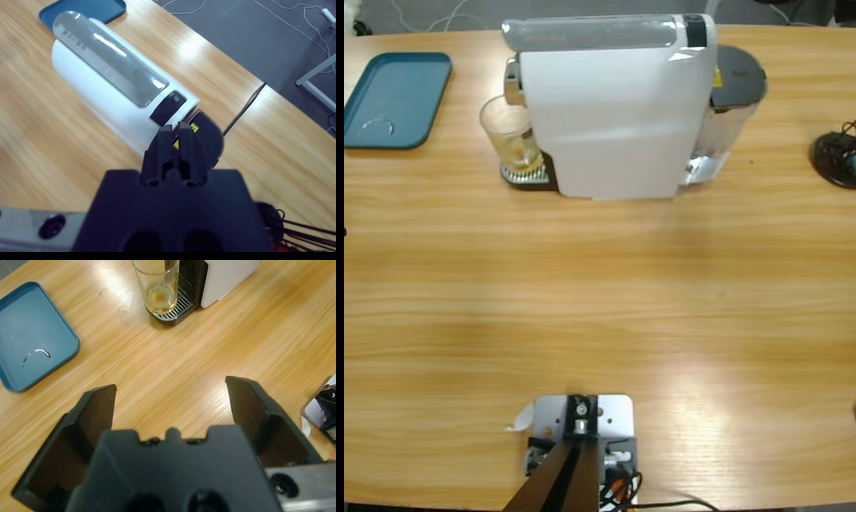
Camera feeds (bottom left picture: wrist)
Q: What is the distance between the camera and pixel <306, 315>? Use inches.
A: 13.0 inches.
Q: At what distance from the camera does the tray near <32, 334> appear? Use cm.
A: Close to 32.4 centimeters.
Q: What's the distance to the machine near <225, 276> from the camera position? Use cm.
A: Approximately 28.5 centimeters.
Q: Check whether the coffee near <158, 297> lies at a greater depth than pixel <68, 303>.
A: No.
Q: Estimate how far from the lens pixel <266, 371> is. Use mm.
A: Its depth is about 304 millimeters.
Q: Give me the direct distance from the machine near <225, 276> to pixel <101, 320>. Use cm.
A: 26.2 centimeters
